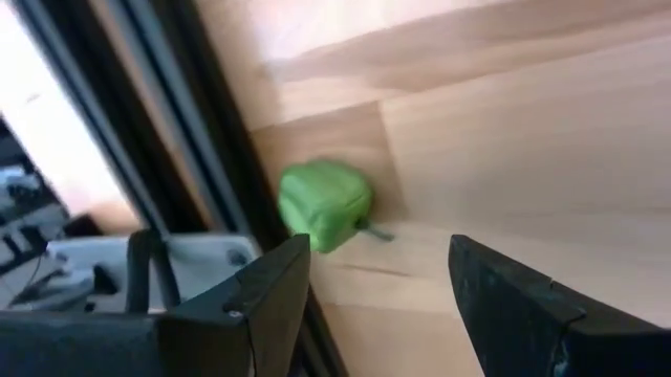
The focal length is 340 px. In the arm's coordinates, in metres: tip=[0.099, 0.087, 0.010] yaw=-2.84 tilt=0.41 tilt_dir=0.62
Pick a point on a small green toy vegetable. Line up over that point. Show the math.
Small green toy vegetable: pixel (326, 204)
Where the gripper would land: (398, 198)
Offset right in the image ≈ -0.024 m
Offset up in the image ≈ 0.003 m
Image right, in the arm's axes = (cos(yaw), sin(yaw)) = (cos(-2.84), sin(-2.84)) = (-0.955, -0.297)
Image up, in the arm's axes = (-sin(yaw), cos(yaw)) = (0.297, -0.955)
Move = offset right · image right + offset up · image up = -0.024 · (-0.955, -0.297) + 0.003 · (0.297, -0.955) = (0.024, 0.004) m
New position = tip + move = (0.099, 0.087) + (0.024, 0.004) = (0.123, 0.091) m
Length of the move = √(0.024² + 0.004²) = 0.024 m
Lined up already (within 0.02 m)? 0.024 ≥ 0.02, so no
